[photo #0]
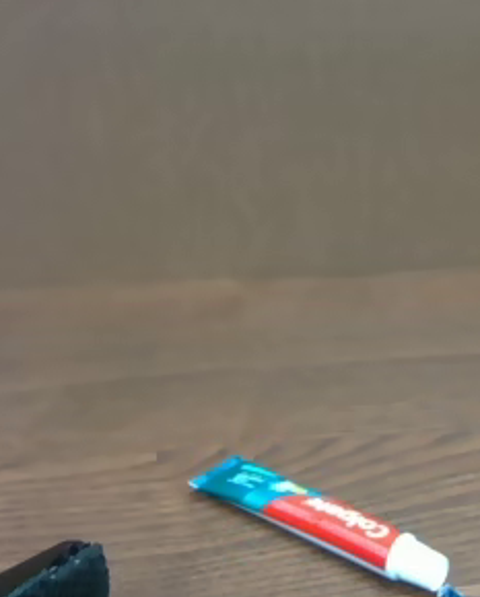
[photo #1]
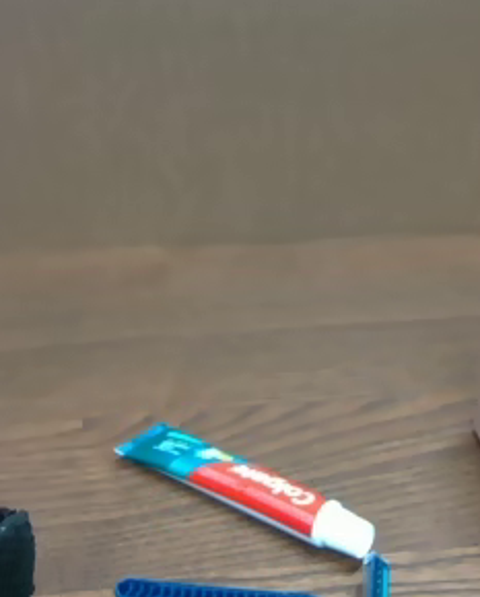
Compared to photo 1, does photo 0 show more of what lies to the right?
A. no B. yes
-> A
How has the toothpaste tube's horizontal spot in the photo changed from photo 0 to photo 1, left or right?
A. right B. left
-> B
